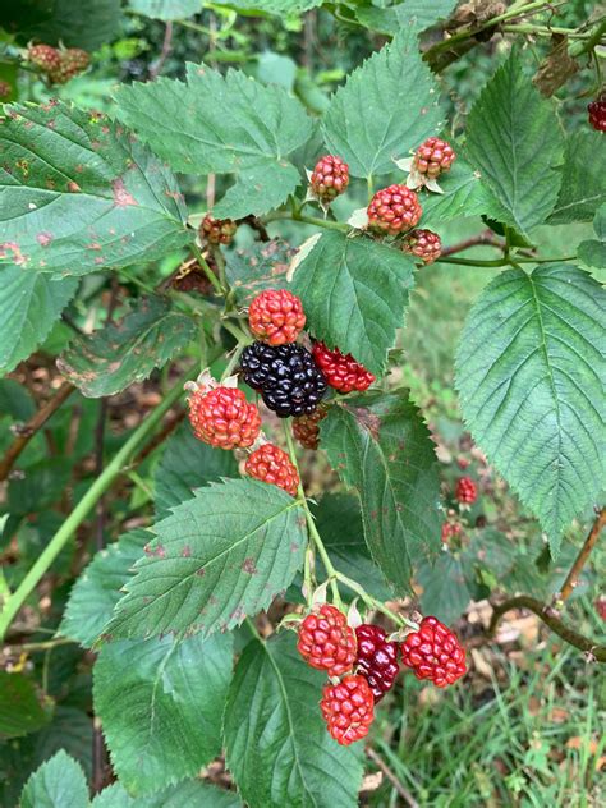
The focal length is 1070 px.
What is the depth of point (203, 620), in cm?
24.8
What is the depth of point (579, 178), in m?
0.273
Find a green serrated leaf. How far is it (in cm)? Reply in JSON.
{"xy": [215, 561], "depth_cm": 24.7}
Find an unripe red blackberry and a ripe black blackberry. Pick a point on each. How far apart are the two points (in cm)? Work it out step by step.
Unripe red blackberry: at (327, 641), depth ~ 23.9 cm
Ripe black blackberry: at (284, 377), depth ~ 25.2 cm
Offset across the image ~ 6.0 cm
Depth offset = 25.2 - 23.9 = 1.3 cm
Distance = sqrt(offset across the image**2 + depth offset**2) = sqrt(6.0**2 + 1.3**2) = 6.1 cm
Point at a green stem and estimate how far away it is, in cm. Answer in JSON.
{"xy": [312, 524], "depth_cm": 25.9}
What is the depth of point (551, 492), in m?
0.251
